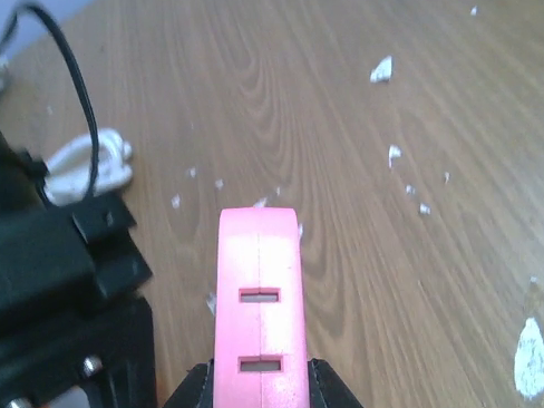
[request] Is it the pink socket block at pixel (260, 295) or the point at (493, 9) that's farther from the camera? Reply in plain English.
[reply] That would be the point at (493, 9).
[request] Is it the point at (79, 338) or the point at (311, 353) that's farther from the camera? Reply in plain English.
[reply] That would be the point at (311, 353).
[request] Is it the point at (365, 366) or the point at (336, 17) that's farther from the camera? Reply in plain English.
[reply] That would be the point at (336, 17).
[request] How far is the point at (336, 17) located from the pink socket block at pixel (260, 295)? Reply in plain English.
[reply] Around 0.275 m.
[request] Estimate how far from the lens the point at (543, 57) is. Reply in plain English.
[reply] I'd say 0.226 m.
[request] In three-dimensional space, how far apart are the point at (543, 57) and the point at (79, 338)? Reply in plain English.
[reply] Roughly 0.245 m.
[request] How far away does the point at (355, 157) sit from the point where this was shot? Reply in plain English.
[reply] Roughly 0.242 m.
